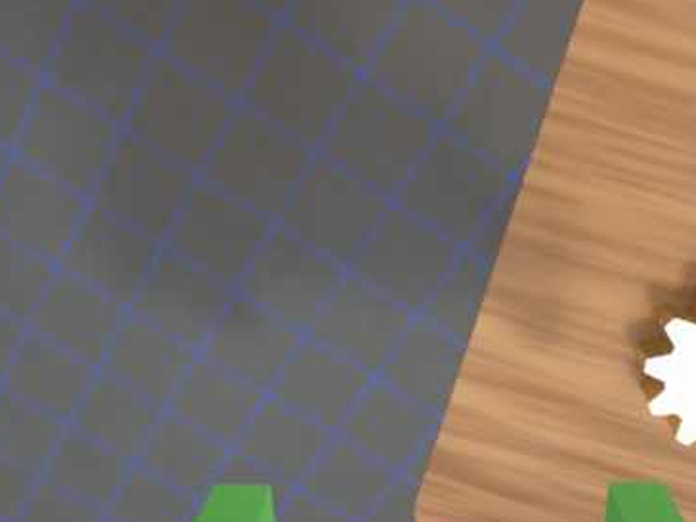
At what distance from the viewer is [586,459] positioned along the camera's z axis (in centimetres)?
18.4

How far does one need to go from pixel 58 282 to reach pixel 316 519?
11.7cm

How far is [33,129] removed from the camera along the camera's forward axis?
7.54 inches

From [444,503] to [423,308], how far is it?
0.234 ft

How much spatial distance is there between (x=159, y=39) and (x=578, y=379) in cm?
15.9

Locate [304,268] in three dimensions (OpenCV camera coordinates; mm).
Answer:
(-12, 2, 186)

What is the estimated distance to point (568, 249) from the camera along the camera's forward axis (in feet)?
0.543

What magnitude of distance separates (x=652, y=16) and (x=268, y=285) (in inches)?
5.30

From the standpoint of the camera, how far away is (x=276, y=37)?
16.7cm

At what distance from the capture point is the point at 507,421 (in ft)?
0.610

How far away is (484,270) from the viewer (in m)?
0.173

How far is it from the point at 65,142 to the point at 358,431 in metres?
0.127

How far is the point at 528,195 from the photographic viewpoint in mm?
164

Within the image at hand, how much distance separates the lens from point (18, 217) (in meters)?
0.202

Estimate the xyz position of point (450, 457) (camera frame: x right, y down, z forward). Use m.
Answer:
(0.035, 0.066, 0.194)

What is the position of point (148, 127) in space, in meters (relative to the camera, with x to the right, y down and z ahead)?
(-0.057, -0.039, 0.183)

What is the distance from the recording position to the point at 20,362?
0.717 ft
